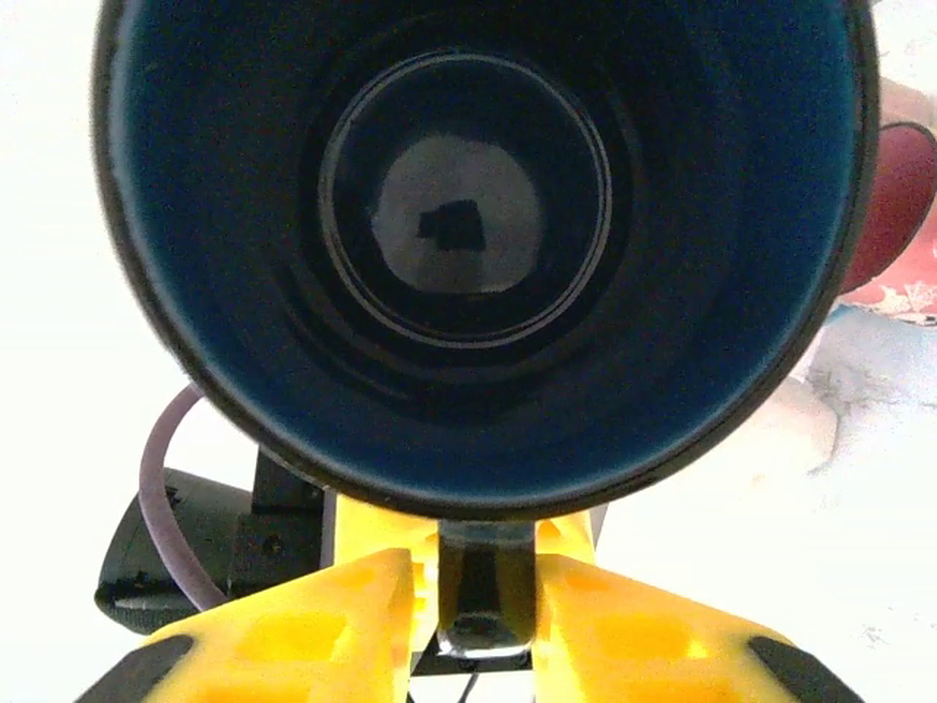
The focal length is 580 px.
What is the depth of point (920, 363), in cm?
35.6
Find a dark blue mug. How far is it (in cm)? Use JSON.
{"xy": [612, 154], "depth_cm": 10.7}
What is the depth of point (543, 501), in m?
0.07
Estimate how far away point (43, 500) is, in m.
0.57
